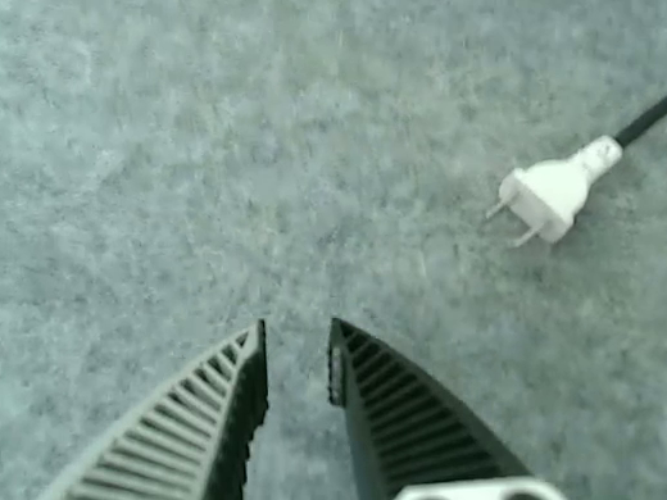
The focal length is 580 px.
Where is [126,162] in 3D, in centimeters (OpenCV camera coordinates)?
(-6.9, -2.9, 19.2)

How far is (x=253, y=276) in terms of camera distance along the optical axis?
17.8 cm

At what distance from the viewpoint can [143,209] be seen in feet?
0.608

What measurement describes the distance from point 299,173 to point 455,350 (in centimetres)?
7.5

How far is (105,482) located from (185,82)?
15.5cm

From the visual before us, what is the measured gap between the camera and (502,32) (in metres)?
0.217

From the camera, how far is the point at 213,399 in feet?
0.332

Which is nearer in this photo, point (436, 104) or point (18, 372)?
point (18, 372)

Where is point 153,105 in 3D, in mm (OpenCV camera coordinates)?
(-63, -50, 201)

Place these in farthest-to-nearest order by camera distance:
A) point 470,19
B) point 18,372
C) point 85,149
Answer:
point 470,19, point 85,149, point 18,372

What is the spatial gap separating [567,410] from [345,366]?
0.084 metres

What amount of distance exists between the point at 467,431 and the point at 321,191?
0.110 m

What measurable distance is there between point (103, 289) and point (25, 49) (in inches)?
3.95

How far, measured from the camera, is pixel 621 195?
19.2cm

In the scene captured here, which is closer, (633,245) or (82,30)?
(633,245)

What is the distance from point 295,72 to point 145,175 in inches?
2.55

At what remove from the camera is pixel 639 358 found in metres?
0.172

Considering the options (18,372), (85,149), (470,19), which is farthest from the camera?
(470,19)

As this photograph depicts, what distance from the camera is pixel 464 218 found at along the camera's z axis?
187mm

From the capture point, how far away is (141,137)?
0.195m

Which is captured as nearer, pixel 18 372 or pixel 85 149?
pixel 18 372

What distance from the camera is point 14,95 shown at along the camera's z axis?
20.1 cm

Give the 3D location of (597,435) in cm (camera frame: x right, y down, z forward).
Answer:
(7.3, 5.2, 16.4)
